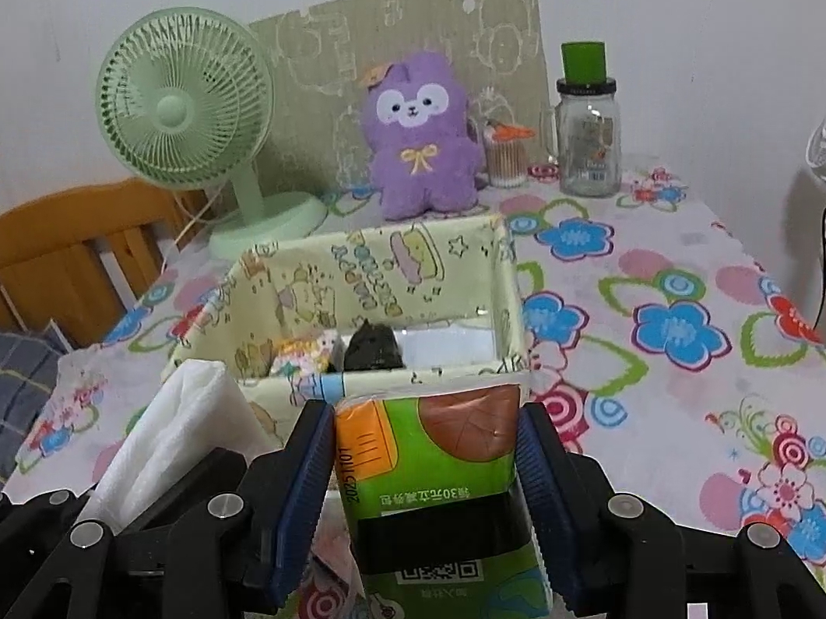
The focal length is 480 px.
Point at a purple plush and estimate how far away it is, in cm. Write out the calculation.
Position in the image: (426, 158)
Edges: (368, 142), (466, 127)
Size in pixels = sqrt((466 - 368)^2 + (142 - 127)^2) = 99 px
Real size ≈ 12.4 cm
Distance from the camera = focal length * real size / size in pixels = 480 * 12.4 / 99 = 60.1 cm
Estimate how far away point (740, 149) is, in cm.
63.0
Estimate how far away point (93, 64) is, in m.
0.60
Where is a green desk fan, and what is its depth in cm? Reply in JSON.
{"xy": [184, 88], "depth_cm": 42.3}
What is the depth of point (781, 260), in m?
0.73
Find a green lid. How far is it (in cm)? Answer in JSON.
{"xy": [581, 56], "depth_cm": 47.1}
